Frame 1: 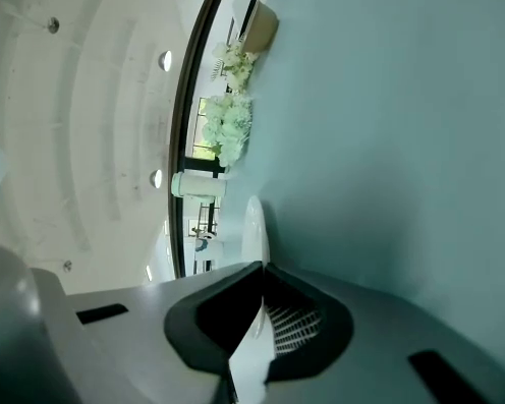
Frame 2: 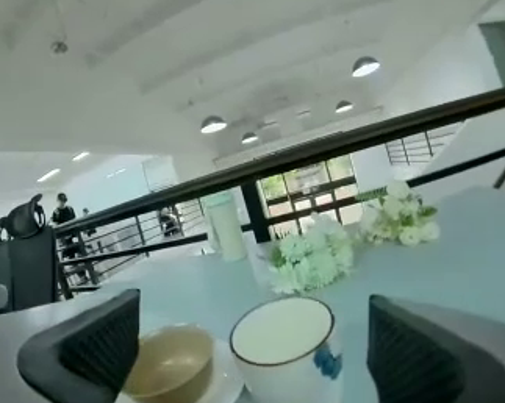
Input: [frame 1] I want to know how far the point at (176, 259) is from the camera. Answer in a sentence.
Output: The camera sees the point at (176, 259) at a depth of 0.925 m.
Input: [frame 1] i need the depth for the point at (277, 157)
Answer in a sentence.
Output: The depth of the point at (277, 157) is 0.162 m.
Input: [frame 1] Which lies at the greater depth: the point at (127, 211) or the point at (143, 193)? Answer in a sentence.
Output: As for the point at (127, 211) and the point at (143, 193), the farther away is the point at (143, 193).
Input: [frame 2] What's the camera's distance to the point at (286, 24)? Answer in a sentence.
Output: Measured from the camera, the point at (286, 24) is 3.492 m away.
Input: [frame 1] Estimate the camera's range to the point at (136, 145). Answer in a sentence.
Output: The range from the camera to the point at (136, 145) is 4.062 m.
